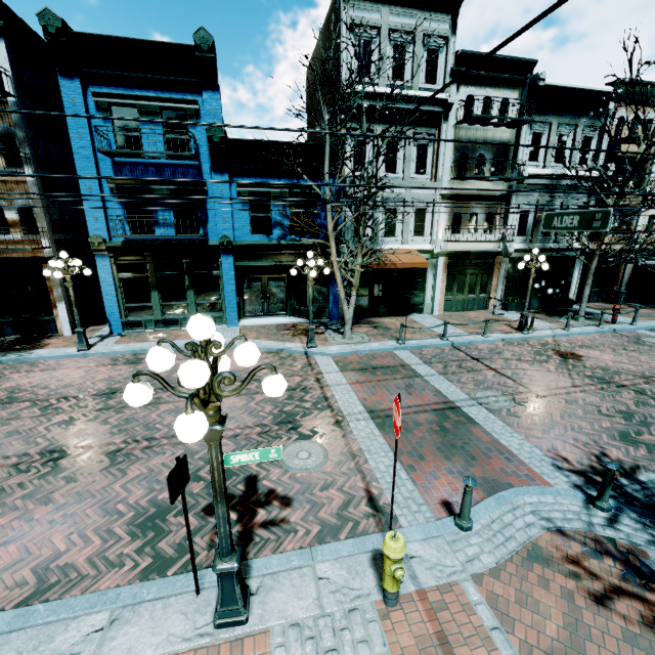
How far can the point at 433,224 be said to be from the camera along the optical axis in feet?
55.3

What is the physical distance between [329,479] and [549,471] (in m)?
4.36

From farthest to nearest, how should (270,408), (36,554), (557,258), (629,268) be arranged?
(629,268) > (557,258) > (270,408) > (36,554)

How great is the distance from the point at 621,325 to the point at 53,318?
26.4 meters

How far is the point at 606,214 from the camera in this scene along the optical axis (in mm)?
7105

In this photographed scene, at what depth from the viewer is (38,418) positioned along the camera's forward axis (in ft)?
27.3

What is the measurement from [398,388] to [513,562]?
548cm

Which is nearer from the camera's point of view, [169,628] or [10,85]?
[169,628]

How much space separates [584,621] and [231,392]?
16.3ft

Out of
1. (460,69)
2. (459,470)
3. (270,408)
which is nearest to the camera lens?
(459,470)

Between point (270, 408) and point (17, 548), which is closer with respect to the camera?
point (17, 548)

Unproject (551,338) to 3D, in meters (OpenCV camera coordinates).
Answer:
(9.92, 0.48, 14.53)

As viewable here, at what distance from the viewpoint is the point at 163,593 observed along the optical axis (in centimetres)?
416

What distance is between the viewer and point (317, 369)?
11.2 metres

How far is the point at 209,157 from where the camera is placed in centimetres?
1360

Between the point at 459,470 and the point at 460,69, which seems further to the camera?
the point at 460,69

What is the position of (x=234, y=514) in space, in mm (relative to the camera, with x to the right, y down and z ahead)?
(-1557, 3139, 5504)

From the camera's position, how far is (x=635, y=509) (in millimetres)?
5551

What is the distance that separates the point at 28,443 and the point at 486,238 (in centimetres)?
2023

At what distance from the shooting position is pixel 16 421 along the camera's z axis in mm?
8188

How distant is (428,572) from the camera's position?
443cm

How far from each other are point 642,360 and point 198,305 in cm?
1811

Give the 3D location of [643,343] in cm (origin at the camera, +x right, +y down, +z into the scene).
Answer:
(1339, 67, 1389)
